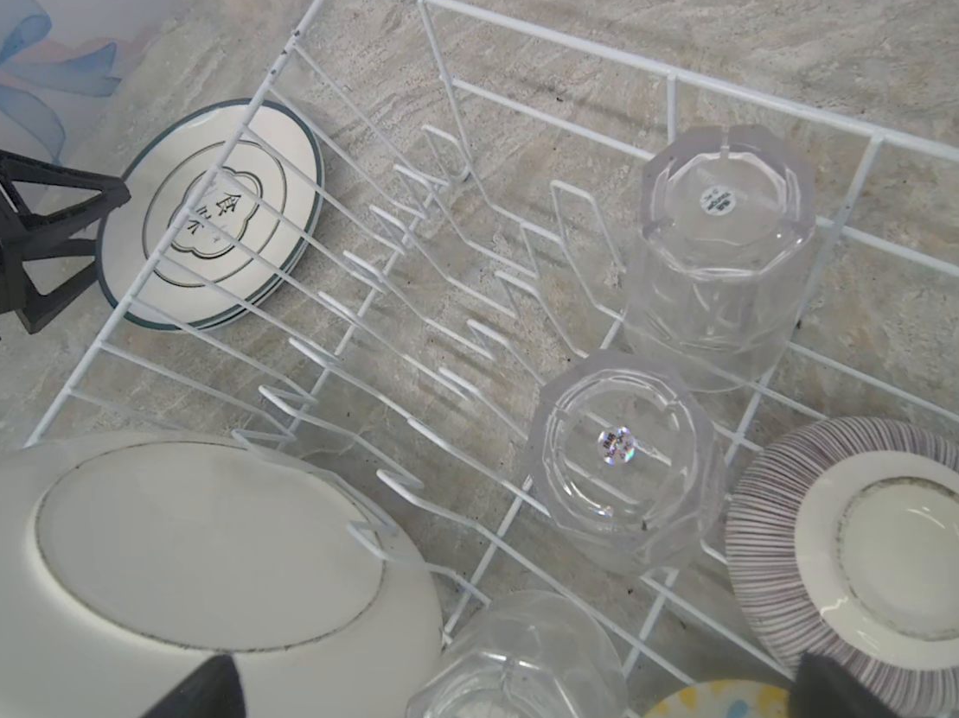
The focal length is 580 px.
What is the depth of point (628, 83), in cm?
38.6
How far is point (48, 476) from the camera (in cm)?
22.9
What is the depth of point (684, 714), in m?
0.237
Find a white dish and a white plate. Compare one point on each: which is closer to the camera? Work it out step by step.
White dish: at (22, 667), depth ≈ 16.8 cm
White plate: at (899, 534), depth ≈ 19.5 cm
Comparison: 16.8 < 19.5
Answer: white dish
